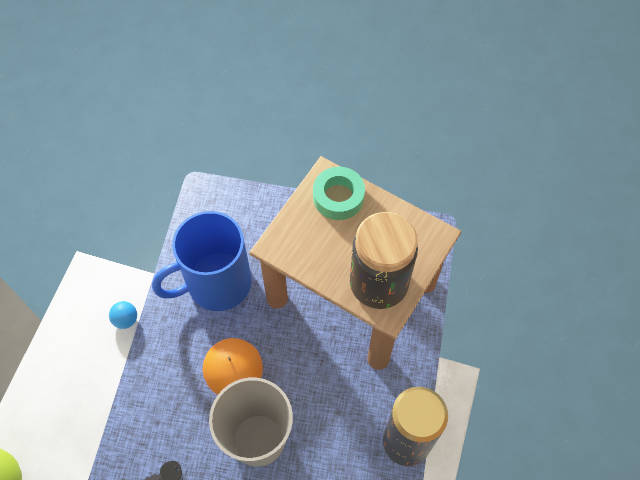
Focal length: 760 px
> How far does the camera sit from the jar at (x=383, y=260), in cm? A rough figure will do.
about 67 centimetres
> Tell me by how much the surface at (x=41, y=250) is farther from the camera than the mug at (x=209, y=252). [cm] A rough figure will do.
about 81 centimetres
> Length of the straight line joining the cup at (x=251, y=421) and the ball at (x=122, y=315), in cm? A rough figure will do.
about 19 centimetres
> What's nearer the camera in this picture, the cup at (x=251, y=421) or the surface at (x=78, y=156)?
the cup at (x=251, y=421)
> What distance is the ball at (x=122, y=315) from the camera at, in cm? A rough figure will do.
about 87 centimetres
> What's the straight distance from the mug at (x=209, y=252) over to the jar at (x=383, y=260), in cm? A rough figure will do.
about 32 centimetres
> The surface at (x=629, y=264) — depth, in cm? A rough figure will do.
about 172 centimetres
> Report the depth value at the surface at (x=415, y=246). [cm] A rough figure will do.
about 68 centimetres
